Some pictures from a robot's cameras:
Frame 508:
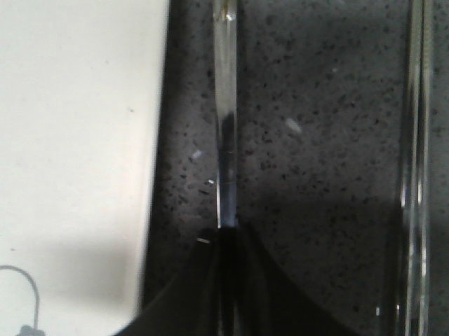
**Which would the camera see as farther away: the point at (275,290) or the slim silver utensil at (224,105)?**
the slim silver utensil at (224,105)

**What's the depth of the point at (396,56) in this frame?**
13.0 centimeters

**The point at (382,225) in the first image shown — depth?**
13.1 centimeters

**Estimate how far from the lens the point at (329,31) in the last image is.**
12.9 centimeters

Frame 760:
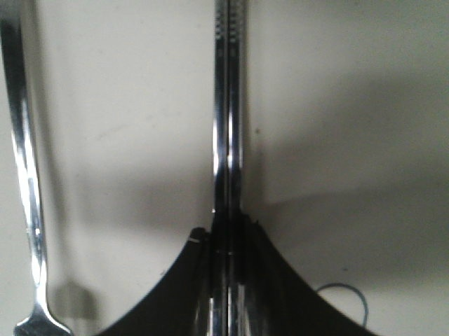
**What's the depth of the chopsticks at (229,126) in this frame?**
11.5 centimeters

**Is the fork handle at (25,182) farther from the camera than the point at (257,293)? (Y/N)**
Y

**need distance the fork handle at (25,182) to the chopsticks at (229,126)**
7.6 centimeters

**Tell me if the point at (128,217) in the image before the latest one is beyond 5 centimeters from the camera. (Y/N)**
Y

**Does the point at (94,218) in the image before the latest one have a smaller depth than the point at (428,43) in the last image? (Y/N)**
N

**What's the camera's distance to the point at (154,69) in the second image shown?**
11.3 centimeters

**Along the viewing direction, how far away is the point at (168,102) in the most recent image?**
11.6 centimeters

